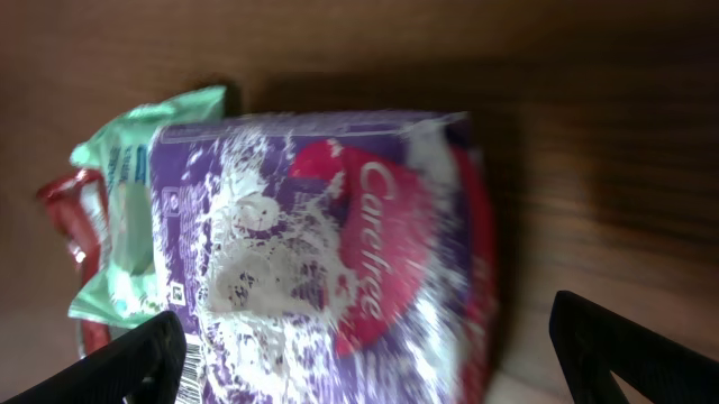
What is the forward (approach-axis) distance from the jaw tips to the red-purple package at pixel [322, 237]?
approx. 14 mm

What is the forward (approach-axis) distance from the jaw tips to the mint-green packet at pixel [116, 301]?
approx. 65 mm

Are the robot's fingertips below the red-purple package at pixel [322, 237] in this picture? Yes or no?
yes

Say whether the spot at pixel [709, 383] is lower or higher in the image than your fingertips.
lower

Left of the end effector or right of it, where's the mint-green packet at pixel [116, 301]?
left

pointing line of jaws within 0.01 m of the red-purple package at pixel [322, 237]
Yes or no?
no

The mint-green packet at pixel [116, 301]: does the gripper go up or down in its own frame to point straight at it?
down

